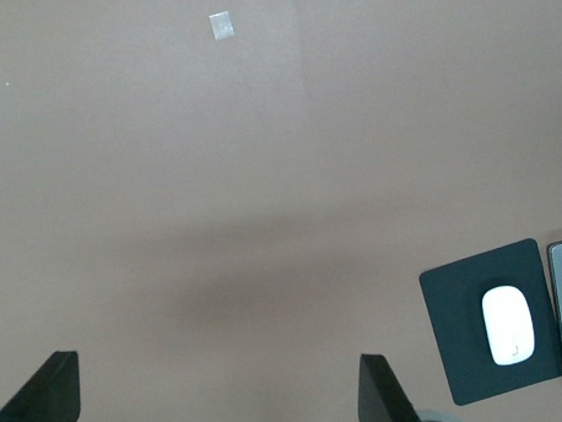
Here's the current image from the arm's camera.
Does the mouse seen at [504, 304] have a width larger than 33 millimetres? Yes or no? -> yes
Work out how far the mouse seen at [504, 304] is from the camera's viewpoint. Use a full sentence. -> The distance between the lens and the mouse seen at [504, 304] is 620 millimetres.
